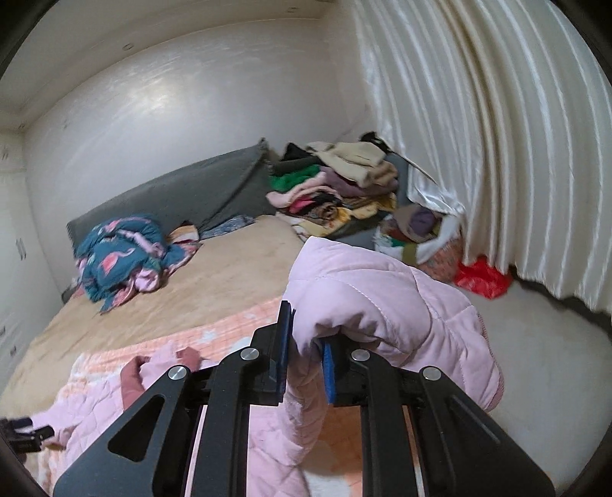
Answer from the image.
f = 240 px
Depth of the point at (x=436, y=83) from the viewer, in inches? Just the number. 37.4
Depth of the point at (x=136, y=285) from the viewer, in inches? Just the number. 38.1
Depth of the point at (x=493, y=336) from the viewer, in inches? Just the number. 31.2
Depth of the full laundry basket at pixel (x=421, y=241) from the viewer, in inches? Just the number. 46.6
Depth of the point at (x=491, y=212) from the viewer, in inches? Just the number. 36.9
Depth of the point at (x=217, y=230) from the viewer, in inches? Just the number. 68.3
